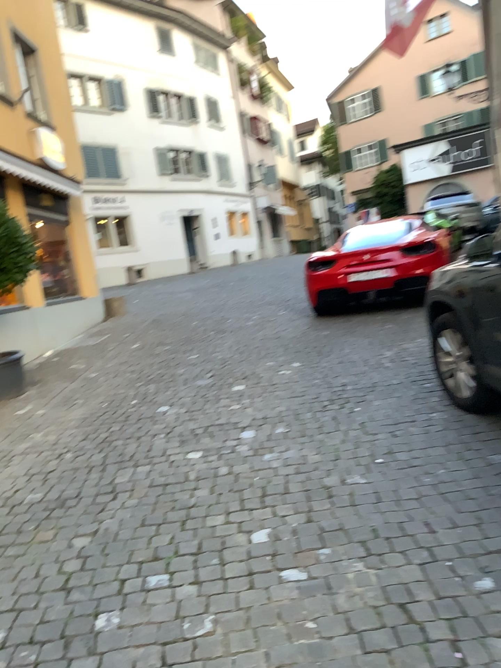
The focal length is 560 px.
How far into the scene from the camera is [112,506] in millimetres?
3049

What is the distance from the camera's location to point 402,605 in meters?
1.96

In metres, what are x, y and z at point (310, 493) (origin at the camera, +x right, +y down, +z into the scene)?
(0.32, 0.86, 2.88)

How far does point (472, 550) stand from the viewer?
224cm

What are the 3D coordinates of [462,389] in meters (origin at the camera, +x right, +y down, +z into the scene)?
(1.38, 0.40, 3.63)

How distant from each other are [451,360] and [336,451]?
1.05 metres

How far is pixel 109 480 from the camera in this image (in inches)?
134

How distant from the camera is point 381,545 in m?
2.35

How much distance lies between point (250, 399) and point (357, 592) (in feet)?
8.70

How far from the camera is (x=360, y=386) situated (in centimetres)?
452

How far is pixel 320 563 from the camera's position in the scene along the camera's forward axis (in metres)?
2.27

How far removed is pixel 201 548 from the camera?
2.50 metres

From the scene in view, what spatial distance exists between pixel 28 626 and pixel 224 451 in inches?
65.4

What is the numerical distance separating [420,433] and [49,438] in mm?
2807

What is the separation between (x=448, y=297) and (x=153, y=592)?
2.49 meters

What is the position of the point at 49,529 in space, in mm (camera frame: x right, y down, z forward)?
(-1037, 1054, 2895)

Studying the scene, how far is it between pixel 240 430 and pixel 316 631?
2.10 meters

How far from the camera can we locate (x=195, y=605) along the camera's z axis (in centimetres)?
212
